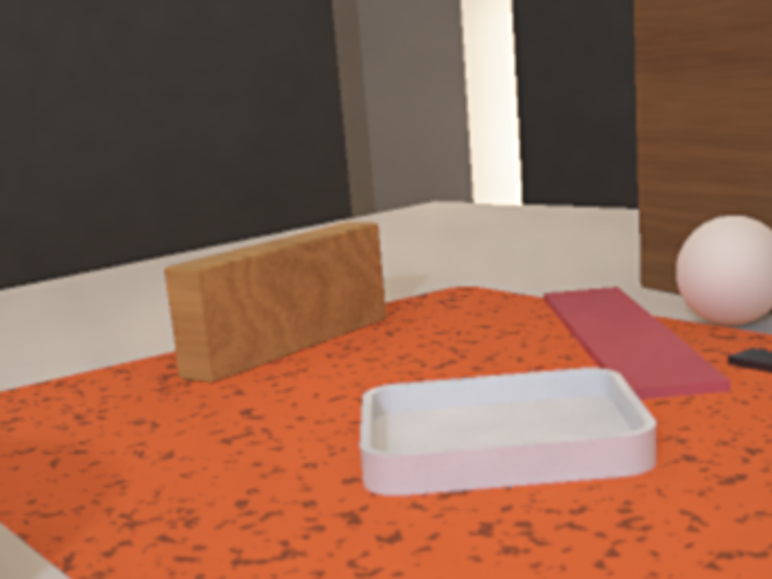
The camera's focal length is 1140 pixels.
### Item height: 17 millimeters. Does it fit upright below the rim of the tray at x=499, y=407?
No

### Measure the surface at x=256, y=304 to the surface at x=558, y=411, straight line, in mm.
134 millimeters

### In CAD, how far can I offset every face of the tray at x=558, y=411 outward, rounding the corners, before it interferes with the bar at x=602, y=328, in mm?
5 millimeters

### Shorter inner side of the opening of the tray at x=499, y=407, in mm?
60 millimeters

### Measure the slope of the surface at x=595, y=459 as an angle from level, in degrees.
90°

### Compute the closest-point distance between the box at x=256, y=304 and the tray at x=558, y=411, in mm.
83 millimeters

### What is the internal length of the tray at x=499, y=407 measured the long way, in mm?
71 millimeters

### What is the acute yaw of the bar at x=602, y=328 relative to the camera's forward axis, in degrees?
1°

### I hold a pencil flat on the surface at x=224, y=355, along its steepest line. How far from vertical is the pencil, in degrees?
0°

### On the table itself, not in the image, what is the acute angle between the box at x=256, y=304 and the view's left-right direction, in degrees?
53°

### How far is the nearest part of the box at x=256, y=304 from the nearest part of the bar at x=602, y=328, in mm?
68 millimeters

